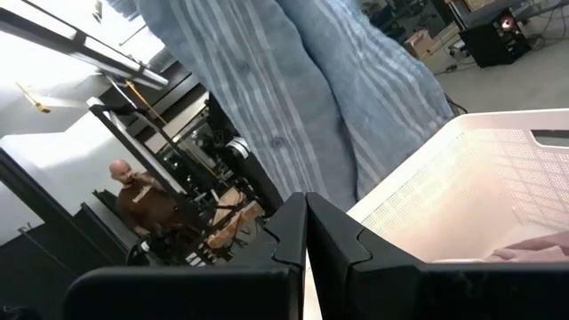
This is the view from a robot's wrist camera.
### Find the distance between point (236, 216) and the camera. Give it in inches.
68.9 in

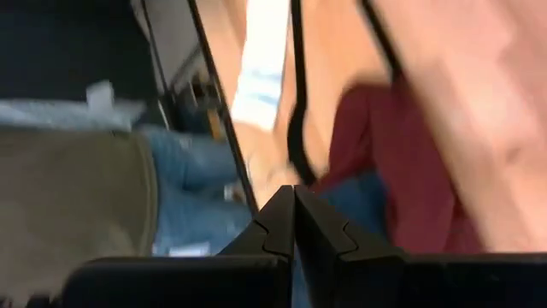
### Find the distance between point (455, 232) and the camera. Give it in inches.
8.5 in

